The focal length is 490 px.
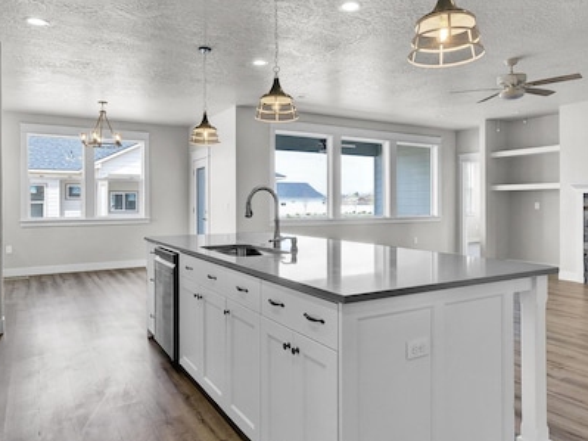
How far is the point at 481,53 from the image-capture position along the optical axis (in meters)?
2.29

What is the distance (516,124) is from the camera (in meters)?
8.71

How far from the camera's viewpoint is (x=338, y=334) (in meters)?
1.70

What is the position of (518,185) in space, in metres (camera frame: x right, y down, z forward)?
(3.93, -0.62, 8.40)

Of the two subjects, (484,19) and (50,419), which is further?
(484,19)

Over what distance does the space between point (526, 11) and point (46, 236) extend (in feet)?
25.4

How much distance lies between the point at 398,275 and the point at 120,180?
7.85 meters

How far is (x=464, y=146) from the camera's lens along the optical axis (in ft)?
32.4

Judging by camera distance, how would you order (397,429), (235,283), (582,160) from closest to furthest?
(397,429), (235,283), (582,160)

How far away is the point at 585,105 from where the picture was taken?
270 inches

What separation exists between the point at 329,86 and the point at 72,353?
420cm

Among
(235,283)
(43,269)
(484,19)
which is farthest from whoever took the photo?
(43,269)

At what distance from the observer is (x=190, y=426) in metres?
2.71

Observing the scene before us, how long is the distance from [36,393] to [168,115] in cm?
581

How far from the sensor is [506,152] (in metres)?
8.26

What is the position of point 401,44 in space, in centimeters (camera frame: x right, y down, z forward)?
(103, -167, 459)

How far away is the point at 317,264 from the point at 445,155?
817cm

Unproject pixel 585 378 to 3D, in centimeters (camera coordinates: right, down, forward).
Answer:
(198, 107, 326)

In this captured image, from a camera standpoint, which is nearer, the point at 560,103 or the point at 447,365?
the point at 447,365

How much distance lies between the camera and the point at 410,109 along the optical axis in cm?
778

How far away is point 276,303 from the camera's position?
2089 millimetres

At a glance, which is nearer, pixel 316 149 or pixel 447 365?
pixel 447 365

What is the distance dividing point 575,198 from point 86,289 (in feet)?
23.4
